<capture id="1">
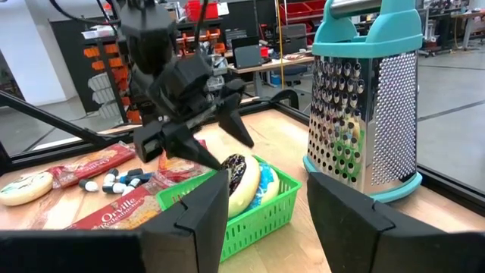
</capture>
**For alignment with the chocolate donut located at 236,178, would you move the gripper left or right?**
Left.

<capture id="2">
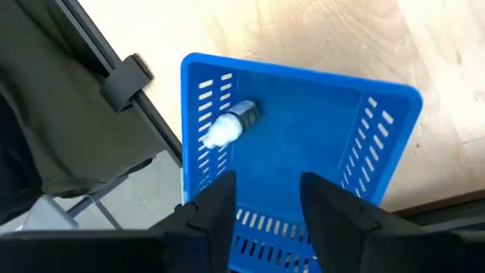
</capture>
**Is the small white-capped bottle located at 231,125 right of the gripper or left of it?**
Left.

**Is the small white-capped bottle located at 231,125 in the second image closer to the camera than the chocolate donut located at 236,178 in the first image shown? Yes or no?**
Yes.

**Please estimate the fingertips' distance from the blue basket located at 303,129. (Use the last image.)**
8.7 centimeters.

